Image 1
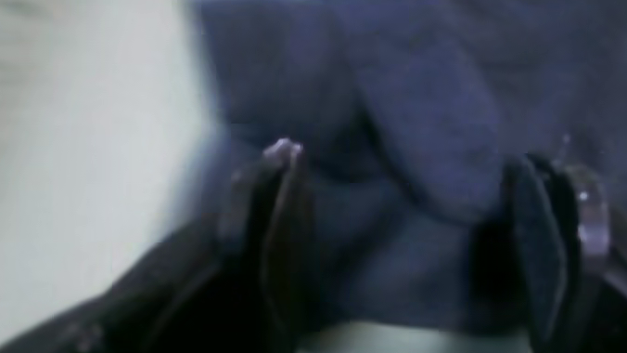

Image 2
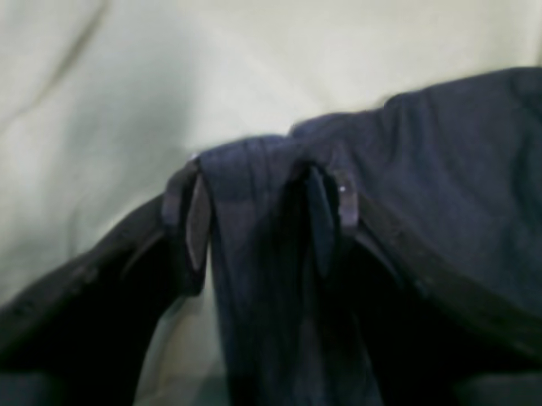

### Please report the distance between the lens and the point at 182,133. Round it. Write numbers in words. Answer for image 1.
nineteen centimetres

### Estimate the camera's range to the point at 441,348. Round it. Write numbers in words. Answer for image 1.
sixteen centimetres

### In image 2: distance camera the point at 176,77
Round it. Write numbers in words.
twelve centimetres

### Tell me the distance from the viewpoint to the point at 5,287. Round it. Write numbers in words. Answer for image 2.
eleven centimetres

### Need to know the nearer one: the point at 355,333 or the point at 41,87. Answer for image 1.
the point at 355,333

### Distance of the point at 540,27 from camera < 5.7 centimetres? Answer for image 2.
nope

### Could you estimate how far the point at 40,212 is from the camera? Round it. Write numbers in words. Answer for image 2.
eleven centimetres

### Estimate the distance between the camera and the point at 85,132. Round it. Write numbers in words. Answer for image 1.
nineteen centimetres

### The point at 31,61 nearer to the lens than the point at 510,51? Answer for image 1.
nope

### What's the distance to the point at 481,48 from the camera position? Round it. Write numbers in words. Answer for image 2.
fourteen centimetres

